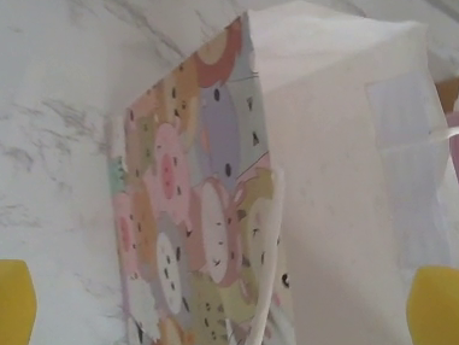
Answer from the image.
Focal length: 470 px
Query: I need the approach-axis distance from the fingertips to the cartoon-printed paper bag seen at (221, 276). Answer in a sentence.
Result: Ignoring sideways offset, the cartoon-printed paper bag seen at (221, 276) is ahead of the fingertips along the gripper's pointing direction by 4.1 in.
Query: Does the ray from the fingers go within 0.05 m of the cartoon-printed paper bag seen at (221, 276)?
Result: no
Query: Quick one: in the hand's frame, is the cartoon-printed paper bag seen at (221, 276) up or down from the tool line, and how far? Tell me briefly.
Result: Move 4.0 in down.
